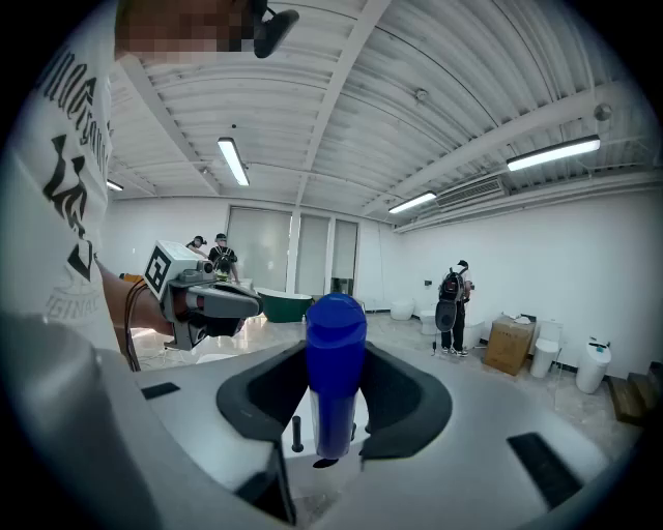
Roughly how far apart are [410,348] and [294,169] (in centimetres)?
347.2

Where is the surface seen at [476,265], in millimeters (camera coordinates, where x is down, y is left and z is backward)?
(-2, -2910, -2588)

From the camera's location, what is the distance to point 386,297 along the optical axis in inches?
182.21

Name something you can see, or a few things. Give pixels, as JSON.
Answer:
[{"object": "bottle", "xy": [336, 343]}]

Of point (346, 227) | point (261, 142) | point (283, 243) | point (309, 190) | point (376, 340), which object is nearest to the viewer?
point (261, 142)

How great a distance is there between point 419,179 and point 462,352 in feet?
9.40

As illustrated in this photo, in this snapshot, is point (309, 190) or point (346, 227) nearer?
point (309, 190)

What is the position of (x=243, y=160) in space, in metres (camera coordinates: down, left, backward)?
(-1.778, 1.539, -2.150)

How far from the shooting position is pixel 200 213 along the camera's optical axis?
3.03 meters

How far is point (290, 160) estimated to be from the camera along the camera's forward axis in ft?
7.40

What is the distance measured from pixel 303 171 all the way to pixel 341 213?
6.773 ft

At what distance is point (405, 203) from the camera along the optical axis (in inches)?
109.23

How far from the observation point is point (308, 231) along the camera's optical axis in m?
4.01

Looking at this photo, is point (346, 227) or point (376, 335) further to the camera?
point (346, 227)

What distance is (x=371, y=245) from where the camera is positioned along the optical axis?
4.48 metres

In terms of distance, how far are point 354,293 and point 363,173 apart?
9.984 feet

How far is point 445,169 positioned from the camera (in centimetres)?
171.4

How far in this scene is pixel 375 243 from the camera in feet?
14.80
